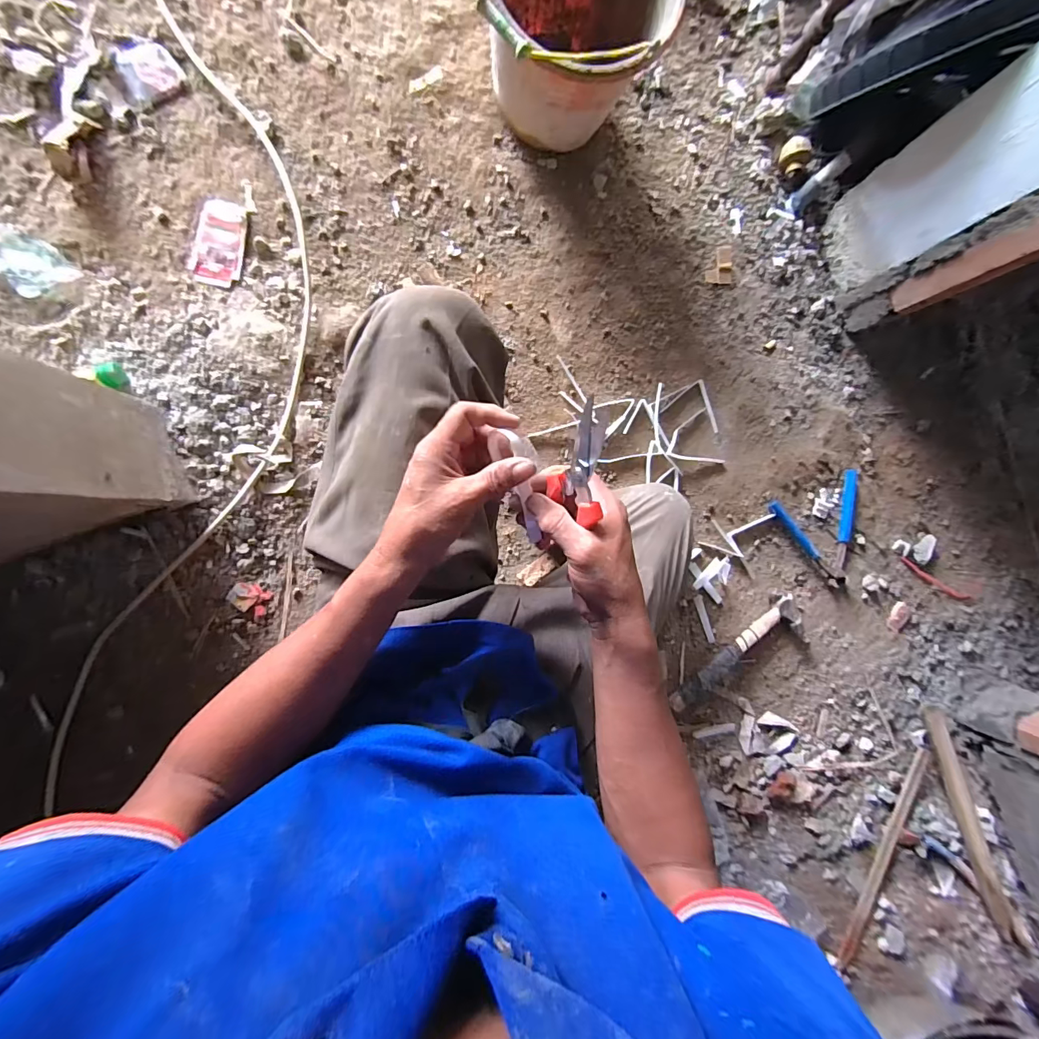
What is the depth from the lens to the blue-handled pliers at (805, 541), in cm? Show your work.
Edges: (845, 471), (844, 584)
Real span across the view ≈ 21.3 cm
Apparent span = √((845 − 844)² + (584 − 471)²) = 113 px
Focal length ≈ 460 px
Depth = focal length × real span ÷ apparent span = 460 × 21.3 ÷ 113 = 86.7 cm
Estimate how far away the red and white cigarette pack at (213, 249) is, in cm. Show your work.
Edges: (231, 202), (210, 285)
Real span across the view ≈ 12.9 cm
Apparent span = √((231 − 210)² + (285 − 202)²) = 86 px
Depth = focal length × real span ÷ apparent span = 460 × 12.9 ÷ 86 = 69.0 cm
